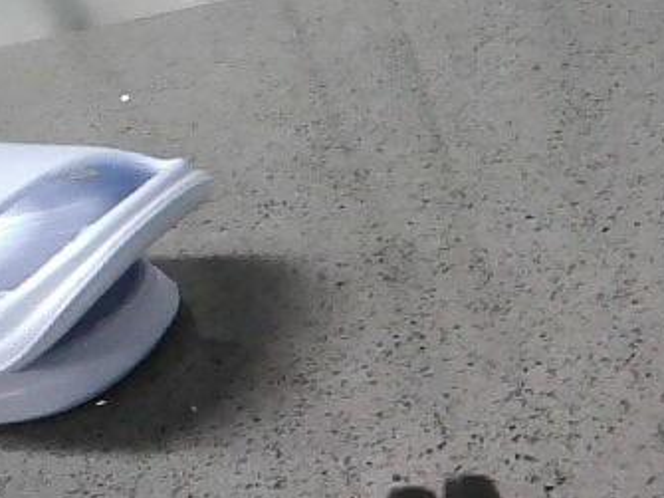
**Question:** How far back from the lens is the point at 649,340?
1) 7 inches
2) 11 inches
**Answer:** 2)

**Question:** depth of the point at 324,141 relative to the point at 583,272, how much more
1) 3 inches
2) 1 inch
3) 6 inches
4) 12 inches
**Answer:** 3)

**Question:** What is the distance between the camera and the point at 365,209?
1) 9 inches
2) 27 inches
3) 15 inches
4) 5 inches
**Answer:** 3)

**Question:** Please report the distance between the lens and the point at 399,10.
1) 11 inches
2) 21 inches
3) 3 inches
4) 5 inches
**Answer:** 2)

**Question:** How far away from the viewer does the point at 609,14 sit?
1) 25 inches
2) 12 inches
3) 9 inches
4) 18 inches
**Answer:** 4)

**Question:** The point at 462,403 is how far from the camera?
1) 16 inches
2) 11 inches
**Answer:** 2)

